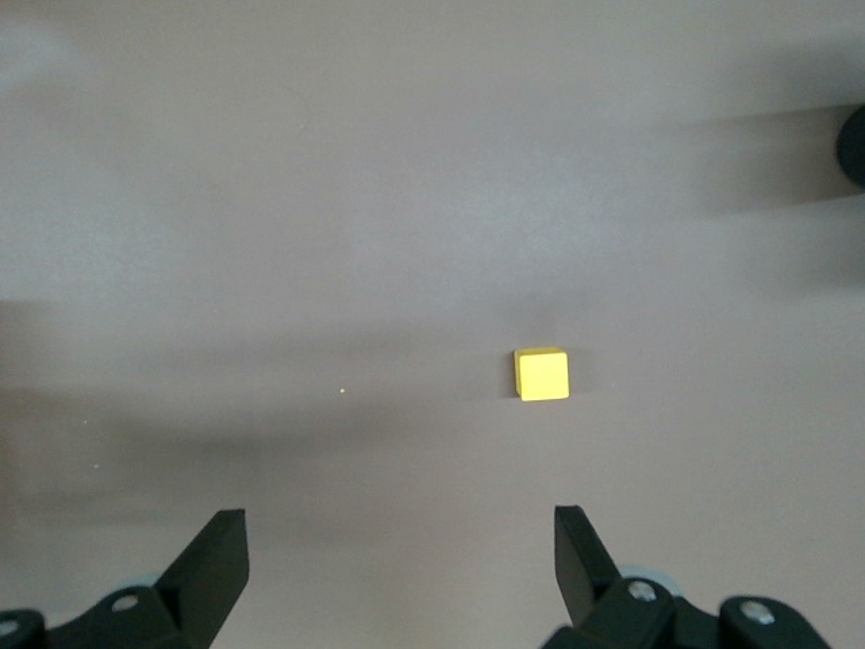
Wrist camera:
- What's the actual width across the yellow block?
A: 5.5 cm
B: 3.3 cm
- A: 5.5 cm
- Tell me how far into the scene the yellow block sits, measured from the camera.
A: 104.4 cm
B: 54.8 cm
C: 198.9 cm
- B: 54.8 cm
